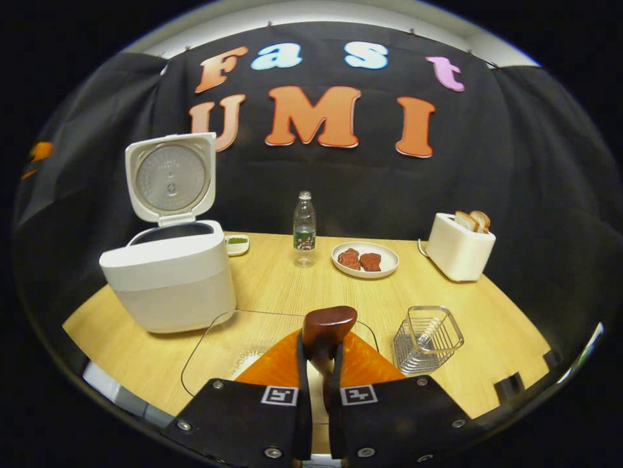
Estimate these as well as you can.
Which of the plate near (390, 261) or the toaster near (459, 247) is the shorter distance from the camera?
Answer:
toaster
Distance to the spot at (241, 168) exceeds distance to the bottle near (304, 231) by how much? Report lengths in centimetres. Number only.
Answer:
24.0
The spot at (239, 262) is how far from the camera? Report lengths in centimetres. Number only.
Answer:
58.7
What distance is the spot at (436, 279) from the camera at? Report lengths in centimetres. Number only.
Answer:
47.9
